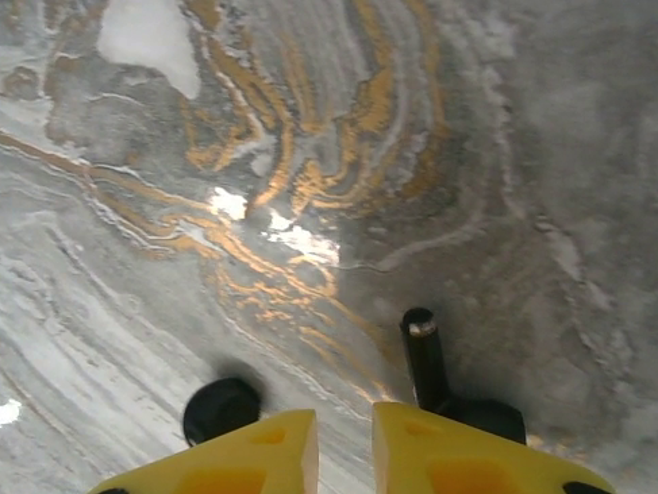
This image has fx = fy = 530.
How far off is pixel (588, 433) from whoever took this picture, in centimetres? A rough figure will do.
9 cm
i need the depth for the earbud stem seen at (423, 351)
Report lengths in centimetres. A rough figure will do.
9 cm
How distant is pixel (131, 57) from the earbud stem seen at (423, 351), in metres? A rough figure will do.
0.07 m
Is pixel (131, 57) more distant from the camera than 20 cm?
no
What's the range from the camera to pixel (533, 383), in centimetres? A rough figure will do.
9 cm
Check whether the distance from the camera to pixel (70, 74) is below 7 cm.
no
